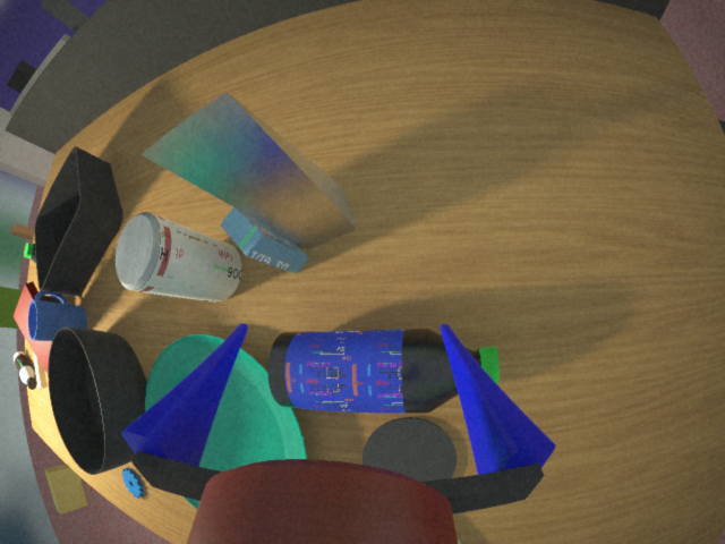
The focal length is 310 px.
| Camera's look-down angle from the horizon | 73 degrees |
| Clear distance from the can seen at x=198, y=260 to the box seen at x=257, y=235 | 3.7 centimeters |
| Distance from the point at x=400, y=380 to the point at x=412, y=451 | 9.9 centimeters |
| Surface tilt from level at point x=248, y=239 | 1 degree |
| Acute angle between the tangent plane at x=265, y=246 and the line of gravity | 0 degrees |
